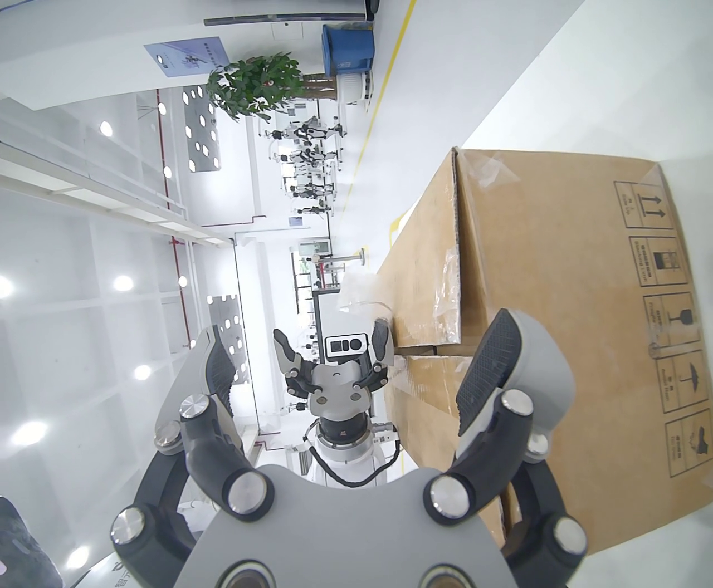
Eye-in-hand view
**Question:** Where along the depth axis is pixel [555, 133], counting from the camera in metres? Answer in a sentence.
**Answer:** Measured from the camera, pixel [555, 133] is 0.26 m away.

**Question:** Where along the depth axis is pixel [248, 305], counting from the camera in metres? Answer in a sentence.
**Answer:** Measured from the camera, pixel [248, 305] is 6.40 m away.

**Question:** Where along the depth axis is pixel [325, 86], counting from the camera in metres? Answer in a sentence.
**Answer:** Measured from the camera, pixel [325, 86] is 3.04 m away.

**Question:** Where along the depth axis is pixel [333, 471], counting from the camera in metres? Answer in a sentence.
**Answer:** Measured from the camera, pixel [333, 471] is 0.33 m away.

**Question:** Where along the depth axis is pixel [201, 261], counting from the camera in metres? Answer in a sentence.
**Answer:** Measured from the camera, pixel [201, 261] is 6.33 m away.

